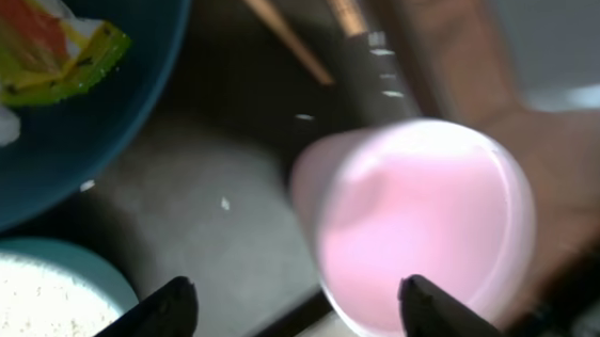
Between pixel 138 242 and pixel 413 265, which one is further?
pixel 138 242

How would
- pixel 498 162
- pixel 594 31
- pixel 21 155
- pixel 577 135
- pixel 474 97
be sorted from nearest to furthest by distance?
pixel 498 162, pixel 21 155, pixel 594 31, pixel 474 97, pixel 577 135

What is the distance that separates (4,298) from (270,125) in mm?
146

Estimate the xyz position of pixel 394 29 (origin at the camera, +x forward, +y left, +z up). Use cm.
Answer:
(18.8, -5.1, 7.5)

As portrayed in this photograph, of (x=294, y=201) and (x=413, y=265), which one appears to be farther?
(x=294, y=201)

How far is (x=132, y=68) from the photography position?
0.145 metres

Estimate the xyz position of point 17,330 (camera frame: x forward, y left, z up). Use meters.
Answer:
(0.156, 0.130, -0.075)

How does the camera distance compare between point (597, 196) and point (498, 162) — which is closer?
point (498, 162)

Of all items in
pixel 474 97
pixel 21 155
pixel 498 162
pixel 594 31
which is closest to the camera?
pixel 498 162

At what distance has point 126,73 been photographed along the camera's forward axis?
14.6cm

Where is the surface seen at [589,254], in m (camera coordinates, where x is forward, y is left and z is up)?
(0.252, -0.211, -0.063)

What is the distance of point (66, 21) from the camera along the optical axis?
0.130m

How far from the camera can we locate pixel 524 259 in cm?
24.1

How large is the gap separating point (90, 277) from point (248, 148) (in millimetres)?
91

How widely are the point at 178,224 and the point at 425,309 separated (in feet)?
0.446

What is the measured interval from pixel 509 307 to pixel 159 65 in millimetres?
269

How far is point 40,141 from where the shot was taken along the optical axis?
0.144m

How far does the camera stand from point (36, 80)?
0.123 meters

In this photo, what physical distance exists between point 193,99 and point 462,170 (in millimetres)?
123

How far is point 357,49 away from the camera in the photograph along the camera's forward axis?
184 mm

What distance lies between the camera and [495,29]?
0.668ft

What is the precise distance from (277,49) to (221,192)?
78mm

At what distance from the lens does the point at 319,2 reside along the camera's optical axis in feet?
0.576
